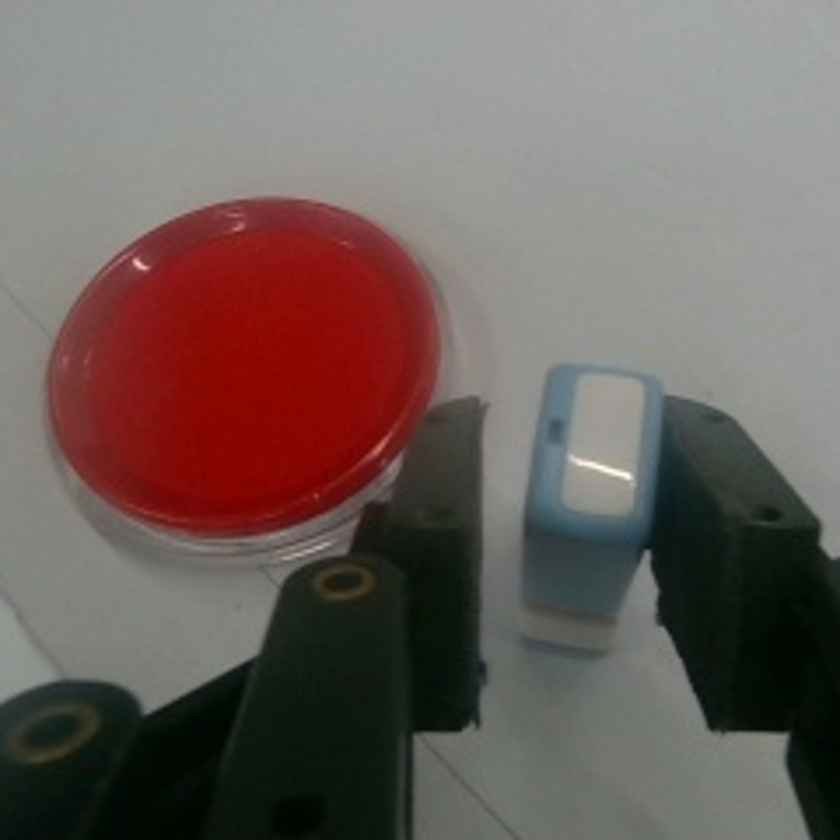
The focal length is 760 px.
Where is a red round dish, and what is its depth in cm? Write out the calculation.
Pixel: (246, 355)
Endpoints: (50, 369), (435, 369)
Span in the image = 435 - 50 = 385 px
Real span ≈ 7.5 cm
Depth = focal length * real span / span in the image = 760 * 7.5 / 385 = 14.8 cm
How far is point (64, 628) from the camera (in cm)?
13.9
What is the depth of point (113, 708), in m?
0.058
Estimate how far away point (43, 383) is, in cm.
16.2
